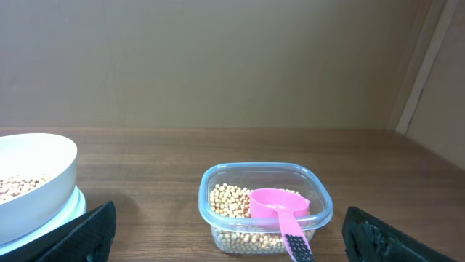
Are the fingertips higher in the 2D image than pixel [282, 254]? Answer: yes
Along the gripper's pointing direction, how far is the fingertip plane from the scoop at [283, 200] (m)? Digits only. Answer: 0.180
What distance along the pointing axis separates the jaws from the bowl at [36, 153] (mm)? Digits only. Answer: 220
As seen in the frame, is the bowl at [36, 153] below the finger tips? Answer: no
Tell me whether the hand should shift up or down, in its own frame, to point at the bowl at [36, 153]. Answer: down
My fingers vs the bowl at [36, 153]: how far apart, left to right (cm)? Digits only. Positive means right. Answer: -28.2
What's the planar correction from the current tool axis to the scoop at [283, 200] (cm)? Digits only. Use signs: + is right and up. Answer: (7.1, -14.7)
